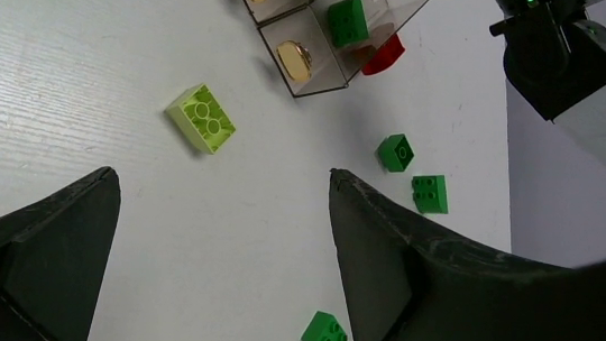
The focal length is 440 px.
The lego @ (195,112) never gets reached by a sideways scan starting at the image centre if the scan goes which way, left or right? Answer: right
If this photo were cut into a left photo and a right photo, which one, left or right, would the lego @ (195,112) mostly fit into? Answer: left
